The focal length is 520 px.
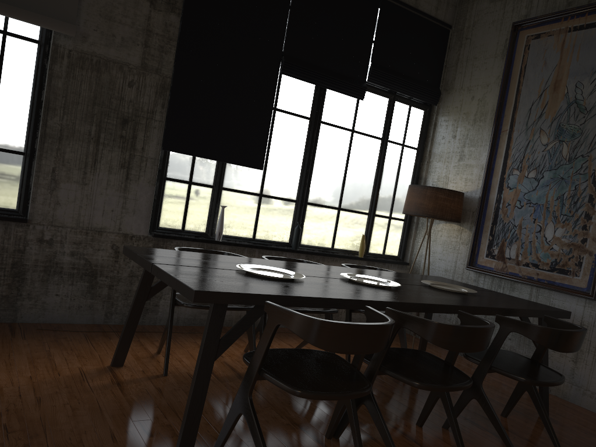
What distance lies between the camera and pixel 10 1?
4.48 metres

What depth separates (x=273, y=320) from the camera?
283 centimetres

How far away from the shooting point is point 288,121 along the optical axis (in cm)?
625

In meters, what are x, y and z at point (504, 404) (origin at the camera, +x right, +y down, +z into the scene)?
(1.98, 1.58, 4.94)

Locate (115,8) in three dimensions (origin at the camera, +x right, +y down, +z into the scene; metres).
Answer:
(-1.76, -2.23, 4.97)

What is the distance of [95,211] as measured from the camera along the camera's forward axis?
5146 mm

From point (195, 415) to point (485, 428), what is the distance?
257 cm

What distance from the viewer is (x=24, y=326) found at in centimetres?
484

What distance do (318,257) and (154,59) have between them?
3.03 metres

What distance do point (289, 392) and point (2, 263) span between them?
3420 millimetres

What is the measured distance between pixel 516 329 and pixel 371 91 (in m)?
4.07

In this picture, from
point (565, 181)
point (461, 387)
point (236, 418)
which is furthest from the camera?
point (565, 181)

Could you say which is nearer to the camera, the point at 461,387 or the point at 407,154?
the point at 461,387

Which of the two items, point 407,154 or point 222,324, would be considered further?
point 407,154

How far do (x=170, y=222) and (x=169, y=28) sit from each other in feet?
6.57

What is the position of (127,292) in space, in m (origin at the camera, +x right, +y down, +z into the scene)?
(-1.79, 0.55, 5.43)

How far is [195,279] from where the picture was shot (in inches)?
123

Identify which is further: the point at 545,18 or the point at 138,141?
the point at 545,18

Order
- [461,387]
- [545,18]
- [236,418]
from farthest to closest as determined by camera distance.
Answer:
1. [545,18]
2. [461,387]
3. [236,418]

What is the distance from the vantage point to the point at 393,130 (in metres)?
7.13

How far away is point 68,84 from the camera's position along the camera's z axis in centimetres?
486

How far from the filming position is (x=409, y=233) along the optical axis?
755cm

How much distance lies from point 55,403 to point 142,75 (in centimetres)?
327
